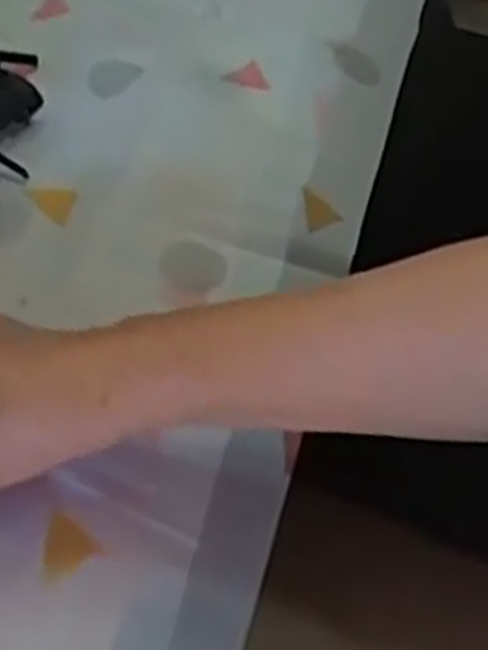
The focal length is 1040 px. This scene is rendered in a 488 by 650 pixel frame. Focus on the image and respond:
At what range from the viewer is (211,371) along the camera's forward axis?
0.368 m

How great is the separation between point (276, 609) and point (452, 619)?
16.8 cm

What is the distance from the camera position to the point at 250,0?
2.110 feet

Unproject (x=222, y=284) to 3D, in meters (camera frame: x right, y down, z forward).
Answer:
(-0.010, -0.019, 0.495)

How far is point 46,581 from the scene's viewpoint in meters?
0.388

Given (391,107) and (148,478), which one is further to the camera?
(391,107)

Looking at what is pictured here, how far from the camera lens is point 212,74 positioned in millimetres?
589

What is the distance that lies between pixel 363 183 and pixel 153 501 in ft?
0.708

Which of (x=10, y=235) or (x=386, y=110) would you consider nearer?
(x=10, y=235)

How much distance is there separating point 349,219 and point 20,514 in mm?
225

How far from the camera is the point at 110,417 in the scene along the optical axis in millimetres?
374

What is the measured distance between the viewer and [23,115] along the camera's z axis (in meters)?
0.572

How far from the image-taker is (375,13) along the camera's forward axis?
2.151 feet

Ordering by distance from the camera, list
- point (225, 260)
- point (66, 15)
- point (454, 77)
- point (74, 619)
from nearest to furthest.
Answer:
point (74, 619), point (225, 260), point (66, 15), point (454, 77)

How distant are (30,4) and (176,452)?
0.343 meters

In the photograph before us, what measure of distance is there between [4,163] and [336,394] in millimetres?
258

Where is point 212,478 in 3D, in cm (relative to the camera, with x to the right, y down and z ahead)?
(-1.3, 6.4, 43.0)

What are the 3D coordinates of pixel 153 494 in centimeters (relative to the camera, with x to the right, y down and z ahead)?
(-3.7, 6.9, 42.1)

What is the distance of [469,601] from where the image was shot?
3.170 feet

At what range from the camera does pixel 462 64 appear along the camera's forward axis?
1028mm

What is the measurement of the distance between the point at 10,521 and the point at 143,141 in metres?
0.226

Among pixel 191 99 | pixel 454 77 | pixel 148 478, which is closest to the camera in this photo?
pixel 148 478

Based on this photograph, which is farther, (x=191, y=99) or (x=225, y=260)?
(x=191, y=99)
